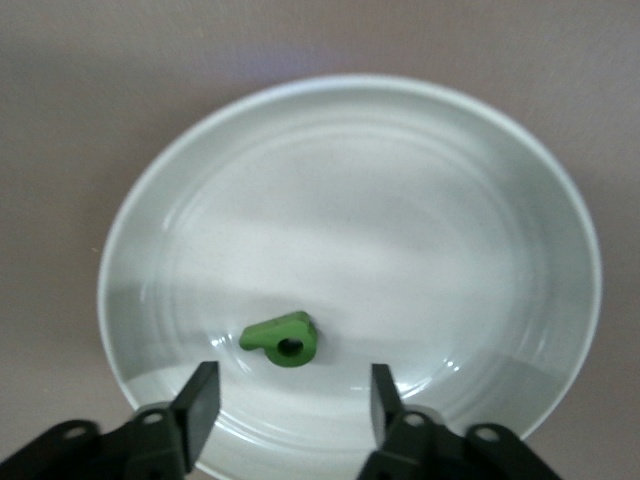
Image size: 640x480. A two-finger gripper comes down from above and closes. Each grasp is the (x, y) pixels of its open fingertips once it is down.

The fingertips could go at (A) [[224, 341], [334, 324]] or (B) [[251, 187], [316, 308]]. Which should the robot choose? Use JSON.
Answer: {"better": "A", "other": "misses"}

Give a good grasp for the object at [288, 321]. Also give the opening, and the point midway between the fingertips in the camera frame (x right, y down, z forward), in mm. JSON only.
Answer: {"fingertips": [[263, 298], [298, 378]], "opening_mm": 47, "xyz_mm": [-19, 46, 180]}

